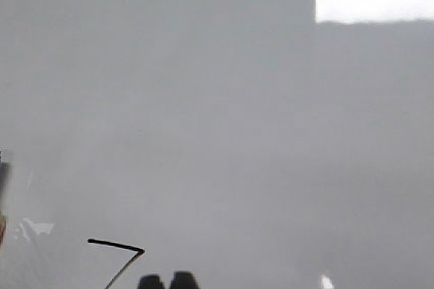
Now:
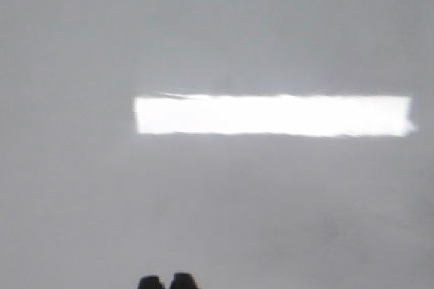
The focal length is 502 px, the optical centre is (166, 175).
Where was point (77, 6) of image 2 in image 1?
[276, 12]
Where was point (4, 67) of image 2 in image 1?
[192, 97]
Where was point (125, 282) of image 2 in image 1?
out of view
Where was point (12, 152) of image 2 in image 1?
[204, 205]
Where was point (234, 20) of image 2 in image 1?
out of view
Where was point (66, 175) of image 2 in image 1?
[264, 241]
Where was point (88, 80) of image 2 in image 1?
[290, 118]
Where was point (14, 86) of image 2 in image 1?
[204, 123]
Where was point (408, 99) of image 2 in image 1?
out of view
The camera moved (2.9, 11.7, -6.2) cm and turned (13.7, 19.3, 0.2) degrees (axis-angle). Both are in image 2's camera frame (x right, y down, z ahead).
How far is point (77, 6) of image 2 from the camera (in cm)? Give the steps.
In image 1: (276, 12)
Lens distortion: small
With the camera's turn undone = (276, 12) rotated by (-13.7, -19.3, -0.2) degrees = (103, 140)
Parallax in y = 140 - 6 = 134 px
Pixels from centre = 140 - 175 = -35 px
Depth = (focal length × move down - pixels from centre × move ahead) / parallax = (502 × 11.7 - (-35) × (-6.2)) / 134 = (5873.4 - 217) / 134 = 5656.4 / 134 = 42.2 cm
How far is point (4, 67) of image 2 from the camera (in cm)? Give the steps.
In image 1: (192, 97)
Lens distortion: small
With the camera's turn undone = (192, 97) rotated by (-13.7, -19.3, -0.2) degrees = (18, 218)
Parallax in y = 218 - 67 = 151 px
Pixels from centre = 218 - 175 = 43 px
Depth = (focal length × move down - pixels from centre × move ahead) / parallax = (502 × 11.7 - 43 × (-6.2)) / 151 = (5873.4 - (-266.6)) / 151 = 6140 / 151 = 40.7 cm
